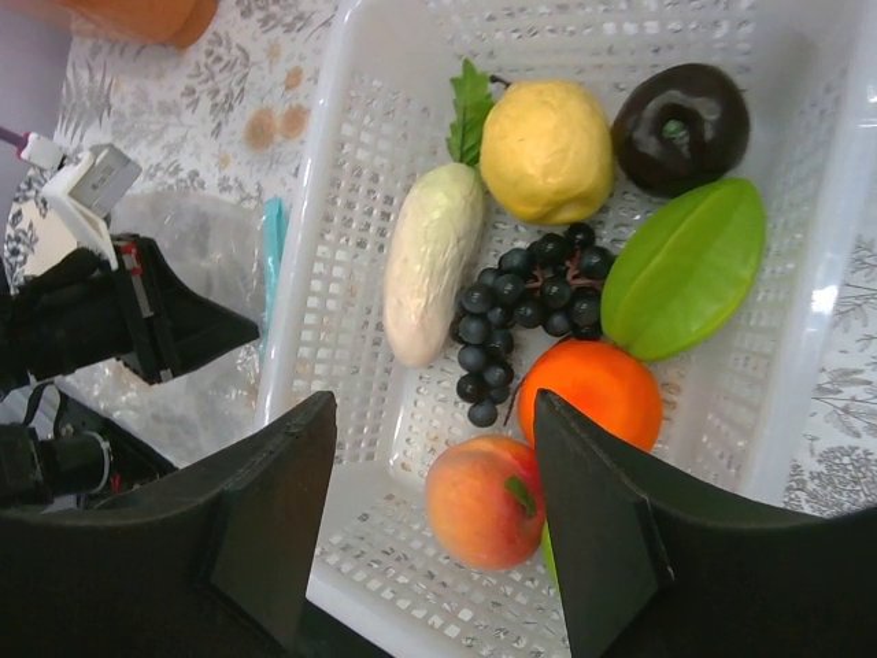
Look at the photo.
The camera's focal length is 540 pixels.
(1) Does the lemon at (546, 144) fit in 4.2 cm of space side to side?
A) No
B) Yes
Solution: A
